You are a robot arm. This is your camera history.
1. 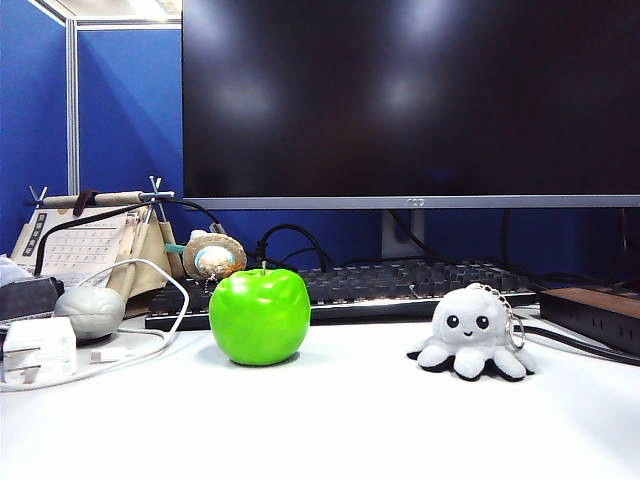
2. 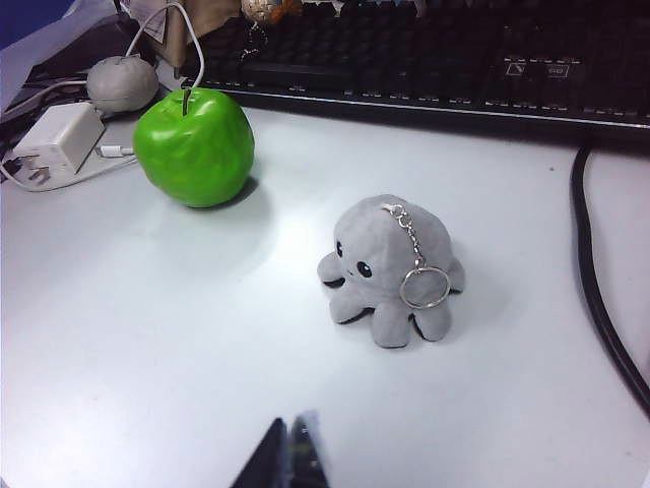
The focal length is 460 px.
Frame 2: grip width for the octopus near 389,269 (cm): 6.4
